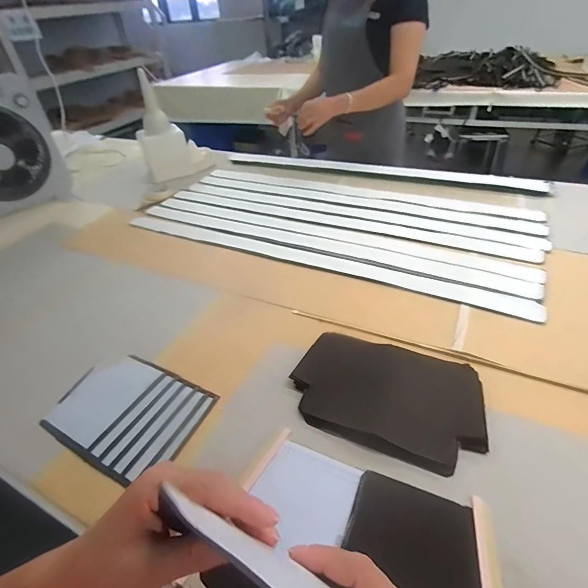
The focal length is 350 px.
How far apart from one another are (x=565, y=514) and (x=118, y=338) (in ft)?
3.43

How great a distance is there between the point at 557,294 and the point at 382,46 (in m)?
0.85

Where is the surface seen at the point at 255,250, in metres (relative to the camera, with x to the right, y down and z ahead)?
(-0.106, -0.117, 0.959)

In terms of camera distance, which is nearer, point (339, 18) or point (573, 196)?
point (573, 196)

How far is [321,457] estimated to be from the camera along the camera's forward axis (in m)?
0.49

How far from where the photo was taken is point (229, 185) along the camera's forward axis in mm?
1242

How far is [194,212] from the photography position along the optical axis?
1.08 m

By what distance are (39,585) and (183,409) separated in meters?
0.33

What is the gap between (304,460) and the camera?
0.48 m

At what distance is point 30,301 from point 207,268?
460 millimetres

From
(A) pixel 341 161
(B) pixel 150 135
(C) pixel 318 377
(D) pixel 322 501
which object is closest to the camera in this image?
(D) pixel 322 501

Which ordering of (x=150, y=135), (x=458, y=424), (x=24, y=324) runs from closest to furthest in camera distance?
(x=458, y=424), (x=24, y=324), (x=150, y=135)

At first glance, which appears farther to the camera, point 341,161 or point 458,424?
point 341,161

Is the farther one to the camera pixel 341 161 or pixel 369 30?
pixel 341 161

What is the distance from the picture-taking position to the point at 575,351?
1.978ft

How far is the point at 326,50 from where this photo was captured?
1.18 meters

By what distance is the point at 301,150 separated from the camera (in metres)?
2.40

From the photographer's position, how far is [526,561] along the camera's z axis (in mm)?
388

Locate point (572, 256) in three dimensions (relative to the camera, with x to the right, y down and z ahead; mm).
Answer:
(605, -82, 765)

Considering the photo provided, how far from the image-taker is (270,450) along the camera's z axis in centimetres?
49.8

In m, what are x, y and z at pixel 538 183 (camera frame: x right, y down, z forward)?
(0.700, -0.316, 1.011)

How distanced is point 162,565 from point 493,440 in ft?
1.49

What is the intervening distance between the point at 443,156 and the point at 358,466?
81.01 inches
